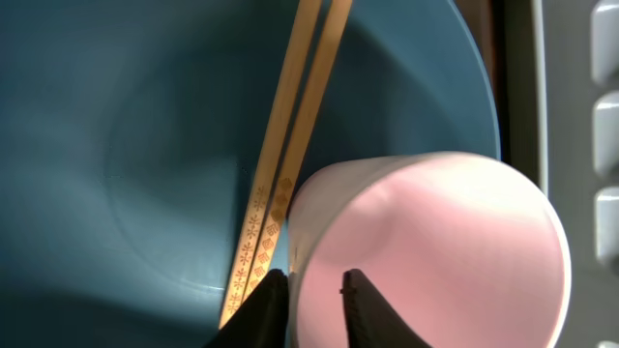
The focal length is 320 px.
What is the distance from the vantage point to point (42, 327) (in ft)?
0.360

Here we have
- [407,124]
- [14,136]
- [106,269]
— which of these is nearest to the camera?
[14,136]

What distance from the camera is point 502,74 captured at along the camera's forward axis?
0.578 feet

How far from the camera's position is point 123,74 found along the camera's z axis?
12.8cm

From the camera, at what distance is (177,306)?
0.141m

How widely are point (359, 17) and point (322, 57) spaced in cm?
4.1

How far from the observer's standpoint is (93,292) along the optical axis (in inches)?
4.98

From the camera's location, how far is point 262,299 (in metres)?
0.075

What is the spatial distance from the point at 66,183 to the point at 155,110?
0.045 meters

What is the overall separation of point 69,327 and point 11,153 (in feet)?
0.219

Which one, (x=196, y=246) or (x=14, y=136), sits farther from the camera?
(x=196, y=246)

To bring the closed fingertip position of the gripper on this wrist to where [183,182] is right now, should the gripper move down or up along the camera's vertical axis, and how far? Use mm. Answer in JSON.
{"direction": "up", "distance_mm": 30}

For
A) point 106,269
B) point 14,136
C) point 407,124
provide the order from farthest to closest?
point 407,124
point 106,269
point 14,136

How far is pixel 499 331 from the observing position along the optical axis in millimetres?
96

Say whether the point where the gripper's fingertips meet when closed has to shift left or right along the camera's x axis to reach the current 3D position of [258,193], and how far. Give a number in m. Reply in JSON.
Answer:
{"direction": "left", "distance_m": 0.020}

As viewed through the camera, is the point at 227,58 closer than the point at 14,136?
No

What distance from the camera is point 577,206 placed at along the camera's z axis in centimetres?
14.4

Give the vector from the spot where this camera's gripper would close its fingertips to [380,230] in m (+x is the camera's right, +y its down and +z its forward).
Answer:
(0.032, -0.009, 0.046)

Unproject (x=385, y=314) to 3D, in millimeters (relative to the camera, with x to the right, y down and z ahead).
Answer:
(16, 30, 67)

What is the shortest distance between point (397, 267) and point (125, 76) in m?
0.138

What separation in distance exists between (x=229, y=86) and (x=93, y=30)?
0.177 ft

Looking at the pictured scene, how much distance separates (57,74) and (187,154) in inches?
2.11

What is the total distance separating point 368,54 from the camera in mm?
148

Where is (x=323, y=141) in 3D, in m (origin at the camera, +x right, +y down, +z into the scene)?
(0.006, -0.016, 0.155)

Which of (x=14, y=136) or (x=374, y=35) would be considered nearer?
(x=14, y=136)

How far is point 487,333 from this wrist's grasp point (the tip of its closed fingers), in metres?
0.059

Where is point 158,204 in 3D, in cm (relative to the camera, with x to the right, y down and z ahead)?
(-6.8, 1.3, 13.8)
